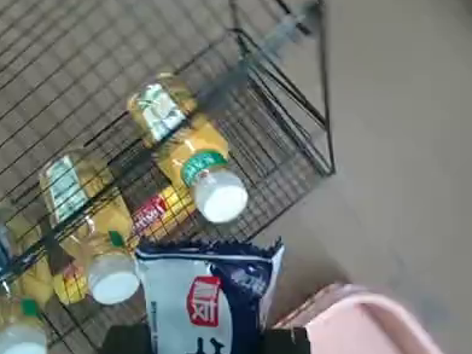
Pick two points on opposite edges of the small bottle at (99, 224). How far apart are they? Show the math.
True size ≈ 6.4 cm
Edge pixels: (60, 243), (126, 211)
Size in pixels = sqrt((126 - 60)^2 + (243 - 211)^2) = 73 px
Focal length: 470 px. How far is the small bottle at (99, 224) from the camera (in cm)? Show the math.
Depth = focal length * true size / size in pixels = 470 * 6.4 / 73 = 41.2 cm
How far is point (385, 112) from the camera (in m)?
0.616
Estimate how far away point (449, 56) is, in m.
0.611
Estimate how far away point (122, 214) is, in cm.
43.2
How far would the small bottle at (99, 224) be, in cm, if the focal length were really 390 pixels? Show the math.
Depth = focal length * true size / size in pixels = 390 * 6.4 / 73 = 34.2 cm
